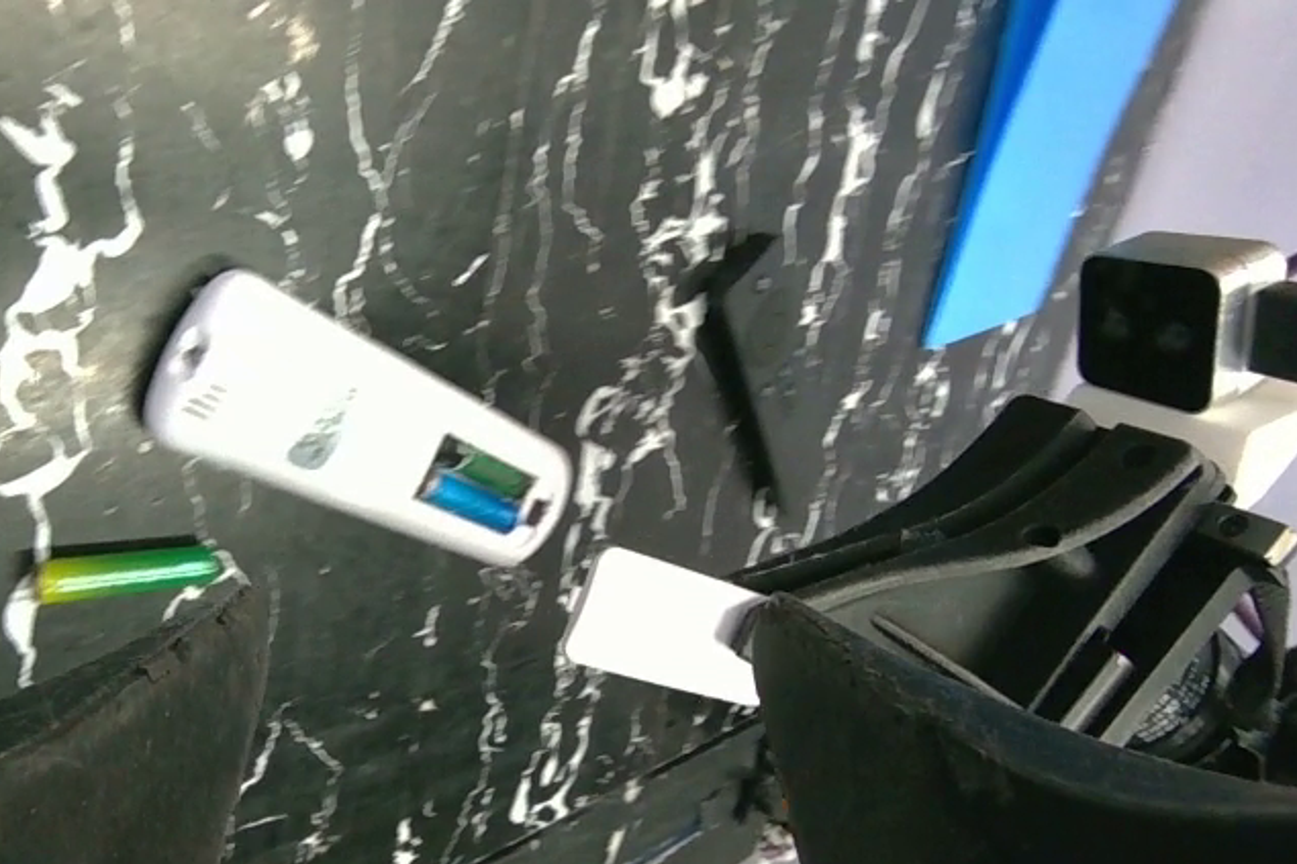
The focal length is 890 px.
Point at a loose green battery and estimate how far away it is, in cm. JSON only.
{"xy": [127, 574], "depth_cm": 21.4}
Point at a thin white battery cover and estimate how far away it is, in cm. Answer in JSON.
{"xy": [662, 624], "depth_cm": 19.7}
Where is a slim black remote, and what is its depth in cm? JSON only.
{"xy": [740, 376], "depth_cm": 36.3}
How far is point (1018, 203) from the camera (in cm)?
48.5
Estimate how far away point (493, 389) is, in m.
0.284
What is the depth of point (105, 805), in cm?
9.2
